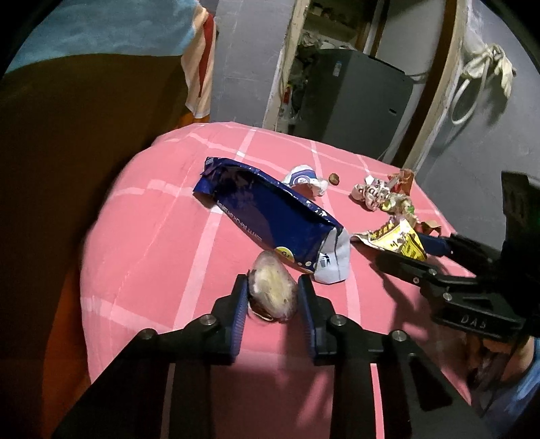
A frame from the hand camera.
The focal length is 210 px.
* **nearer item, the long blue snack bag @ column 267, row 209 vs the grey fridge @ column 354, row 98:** The long blue snack bag.
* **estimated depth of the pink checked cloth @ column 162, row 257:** 0.117 meters.
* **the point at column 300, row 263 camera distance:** 0.137 meters.
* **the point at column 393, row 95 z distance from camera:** 0.868 meters.
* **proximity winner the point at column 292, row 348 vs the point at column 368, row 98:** The point at column 292, row 348.
